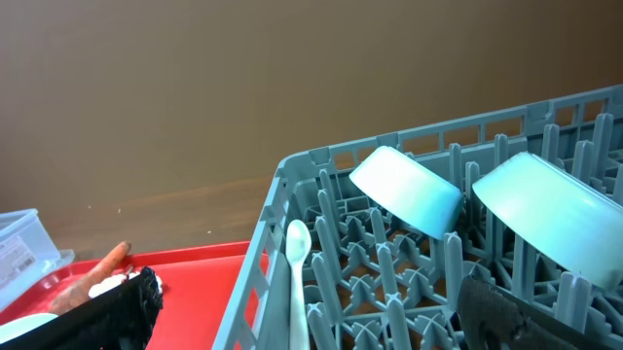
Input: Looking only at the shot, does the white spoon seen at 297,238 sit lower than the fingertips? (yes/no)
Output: No.
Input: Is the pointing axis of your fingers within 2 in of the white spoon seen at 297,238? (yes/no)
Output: no
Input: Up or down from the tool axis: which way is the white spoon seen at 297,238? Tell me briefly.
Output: The gripper should go down.
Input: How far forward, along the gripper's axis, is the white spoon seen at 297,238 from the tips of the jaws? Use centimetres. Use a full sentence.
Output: In the pointing direction, the distance still to close between the jaws and the white spoon seen at 297,238 is 21.1 cm.
